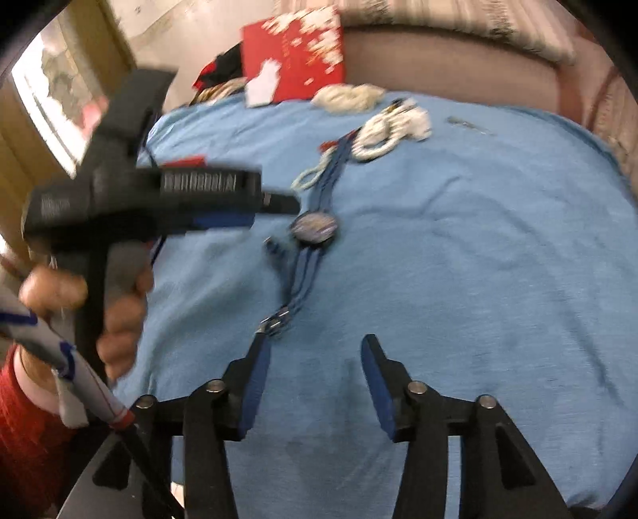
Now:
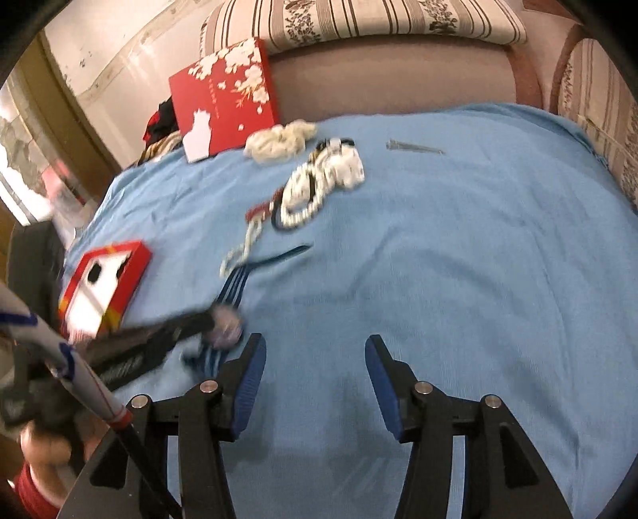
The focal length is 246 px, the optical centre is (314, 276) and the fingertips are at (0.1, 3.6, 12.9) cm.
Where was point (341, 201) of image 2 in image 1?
[410, 148]
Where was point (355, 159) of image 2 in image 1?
[426, 118]
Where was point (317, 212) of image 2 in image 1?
[389, 152]
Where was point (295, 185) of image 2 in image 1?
[373, 126]
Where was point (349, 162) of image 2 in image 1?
[422, 119]
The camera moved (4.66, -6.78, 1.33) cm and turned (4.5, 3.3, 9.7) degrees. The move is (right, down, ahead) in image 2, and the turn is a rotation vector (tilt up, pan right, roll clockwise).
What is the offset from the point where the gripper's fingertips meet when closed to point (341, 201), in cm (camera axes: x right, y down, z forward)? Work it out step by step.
Match in image 1: (410, 148)
Lens distortion: too large to triangulate
Estimated depth: about 25.6 cm
Right of the camera: about 2.9 cm
Down from the camera: about -8.0 cm
Offset = (right, down, depth) - fingertips = (2.9, -8.0, 25.6) - (0.1, 3.6, 12.9) = (2.8, -11.6, 12.7) cm
Is that point where the fingertips would close? no
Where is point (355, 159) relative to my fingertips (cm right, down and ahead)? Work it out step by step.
Match in image 1: (426, 118)
Lens distortion: too large to triangulate
Estimated depth: about 24.6 cm
Right of the camera: about 4.4 cm
Down from the camera: about -12.7 cm
Offset = (right, down, depth) - fingertips = (4.4, -12.7, 24.6) - (0.1, 3.6, 12.9) = (4.3, -16.3, 11.7) cm
Is that point where the fingertips would close? no
